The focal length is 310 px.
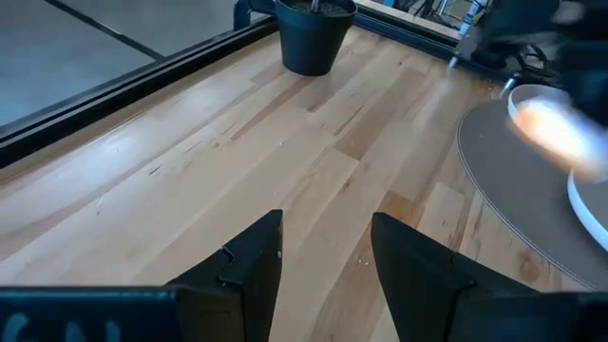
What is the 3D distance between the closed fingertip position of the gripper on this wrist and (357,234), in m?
0.207

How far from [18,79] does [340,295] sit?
7.806ft

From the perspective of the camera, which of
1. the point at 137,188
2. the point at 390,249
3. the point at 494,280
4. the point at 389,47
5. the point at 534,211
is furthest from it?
the point at 389,47

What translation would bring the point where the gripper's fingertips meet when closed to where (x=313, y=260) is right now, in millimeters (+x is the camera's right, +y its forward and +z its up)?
(-3, 172, -60)

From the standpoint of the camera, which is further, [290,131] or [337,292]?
[290,131]

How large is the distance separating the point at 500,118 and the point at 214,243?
1.574 feet

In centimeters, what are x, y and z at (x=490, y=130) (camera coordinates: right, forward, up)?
(28.2, 46.7, 6.6)

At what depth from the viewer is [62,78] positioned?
6.063 ft

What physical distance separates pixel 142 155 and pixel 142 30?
2.580 metres

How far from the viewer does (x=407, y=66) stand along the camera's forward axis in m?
0.583

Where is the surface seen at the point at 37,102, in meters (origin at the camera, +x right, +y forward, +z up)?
(-1.477, 1.673, 0.396)

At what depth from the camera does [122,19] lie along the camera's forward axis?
2483mm

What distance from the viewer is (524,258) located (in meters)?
0.316

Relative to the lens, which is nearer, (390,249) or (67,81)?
(390,249)

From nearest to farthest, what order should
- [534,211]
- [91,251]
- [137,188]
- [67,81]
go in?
[91,251], [137,188], [534,211], [67,81]

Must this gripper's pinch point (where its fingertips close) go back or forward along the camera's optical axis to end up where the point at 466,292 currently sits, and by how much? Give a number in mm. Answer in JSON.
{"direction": "back", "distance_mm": 51}

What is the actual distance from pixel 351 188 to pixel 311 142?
0.084 metres

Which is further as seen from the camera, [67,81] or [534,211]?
[67,81]

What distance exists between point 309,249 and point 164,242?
130mm

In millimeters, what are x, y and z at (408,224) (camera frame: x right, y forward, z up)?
(109, 326, -54)

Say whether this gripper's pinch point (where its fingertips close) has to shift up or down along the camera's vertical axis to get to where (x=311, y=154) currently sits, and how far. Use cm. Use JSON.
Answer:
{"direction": "up", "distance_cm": 4.3}

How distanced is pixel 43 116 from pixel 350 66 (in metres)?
0.446

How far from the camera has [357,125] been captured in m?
0.431

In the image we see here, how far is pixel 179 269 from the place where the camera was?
25.8cm

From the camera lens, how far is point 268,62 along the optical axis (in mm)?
521

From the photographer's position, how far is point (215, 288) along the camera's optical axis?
0.057 m

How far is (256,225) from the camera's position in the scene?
0.091 m
